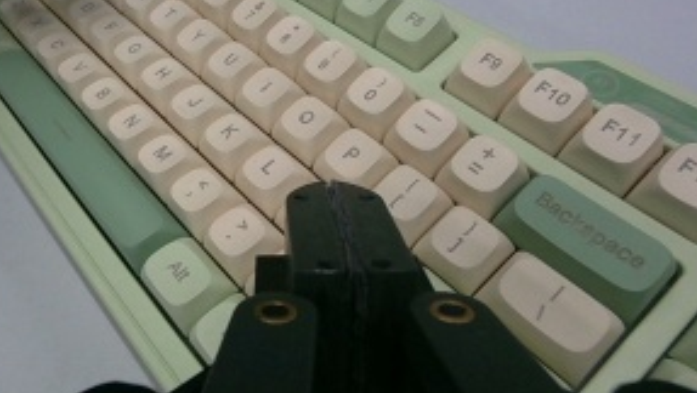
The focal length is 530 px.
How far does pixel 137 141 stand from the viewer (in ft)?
0.515

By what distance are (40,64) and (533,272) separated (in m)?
0.183

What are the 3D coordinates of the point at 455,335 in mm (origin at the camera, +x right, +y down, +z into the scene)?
(12, 16, 64)

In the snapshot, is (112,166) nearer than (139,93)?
Yes

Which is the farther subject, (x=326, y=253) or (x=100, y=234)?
(x=100, y=234)

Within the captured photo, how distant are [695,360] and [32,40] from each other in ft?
0.735

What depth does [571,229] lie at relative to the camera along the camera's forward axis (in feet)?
0.420

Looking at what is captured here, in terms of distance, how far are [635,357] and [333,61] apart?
0.355ft

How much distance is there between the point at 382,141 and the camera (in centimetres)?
15.4

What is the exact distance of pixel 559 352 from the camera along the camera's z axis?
4.62 inches

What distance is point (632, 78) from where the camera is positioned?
0.513 feet

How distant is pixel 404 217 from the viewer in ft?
0.447

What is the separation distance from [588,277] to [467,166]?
1.48 inches

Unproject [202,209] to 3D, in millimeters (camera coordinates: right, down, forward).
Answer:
(-40, 4, 141)

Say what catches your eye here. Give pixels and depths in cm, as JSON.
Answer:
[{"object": "keyboard", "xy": [448, 154], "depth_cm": 14.5}]

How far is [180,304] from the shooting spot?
0.128m

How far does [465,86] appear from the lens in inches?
6.10

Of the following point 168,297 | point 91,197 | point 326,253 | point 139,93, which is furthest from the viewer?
point 139,93
